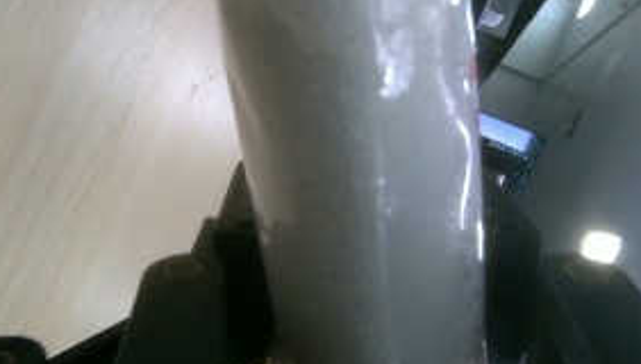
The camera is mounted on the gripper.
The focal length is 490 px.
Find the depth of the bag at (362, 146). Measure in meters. 0.063 meters
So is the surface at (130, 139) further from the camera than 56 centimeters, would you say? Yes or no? no
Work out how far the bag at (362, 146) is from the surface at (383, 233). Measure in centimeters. 1.2 centimeters
